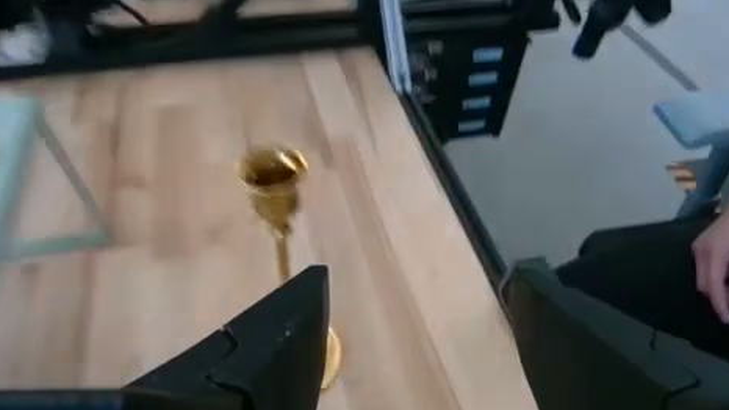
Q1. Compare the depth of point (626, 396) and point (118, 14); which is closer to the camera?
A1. point (626, 396)

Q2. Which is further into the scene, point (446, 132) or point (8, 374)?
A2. point (446, 132)

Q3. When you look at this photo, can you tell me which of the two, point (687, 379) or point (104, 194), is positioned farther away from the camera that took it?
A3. point (104, 194)

